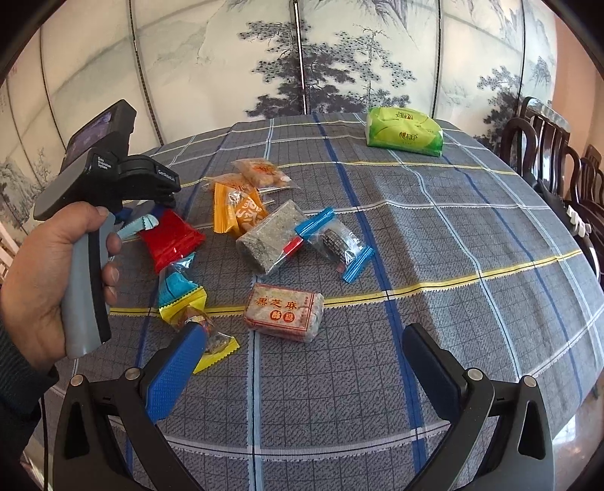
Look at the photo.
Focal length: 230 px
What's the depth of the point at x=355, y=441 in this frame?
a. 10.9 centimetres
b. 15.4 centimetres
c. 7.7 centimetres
a
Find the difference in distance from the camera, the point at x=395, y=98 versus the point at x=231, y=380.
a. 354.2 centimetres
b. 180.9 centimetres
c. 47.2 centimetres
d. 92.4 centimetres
c
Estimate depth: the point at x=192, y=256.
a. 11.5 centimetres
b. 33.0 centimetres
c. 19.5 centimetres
c
